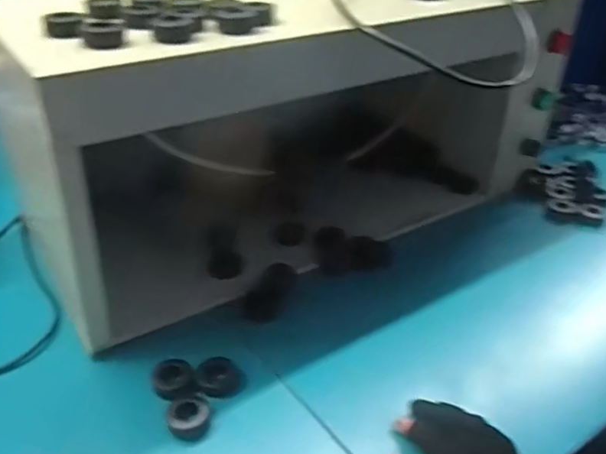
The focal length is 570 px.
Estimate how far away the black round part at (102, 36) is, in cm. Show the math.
Opposite edges: (81, 34), (124, 34)
Actual span ~ 3.7 cm
Span in the image = 124 - 81 = 43 px
Depth = focal length * actual span / span in the image = 570 * 3.7 / 43 = 49.0 cm
